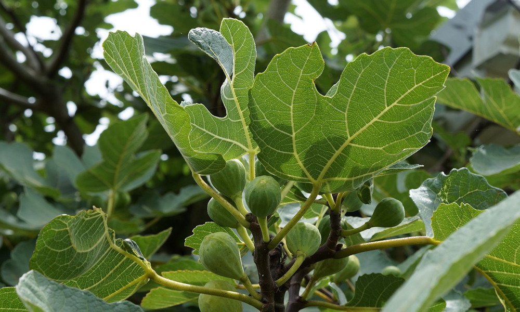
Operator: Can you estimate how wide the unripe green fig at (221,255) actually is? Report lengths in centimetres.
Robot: approximately 3 cm
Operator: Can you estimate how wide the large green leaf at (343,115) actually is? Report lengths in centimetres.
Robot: approximately 15 cm
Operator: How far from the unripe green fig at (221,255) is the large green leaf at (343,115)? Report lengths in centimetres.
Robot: approximately 14 cm
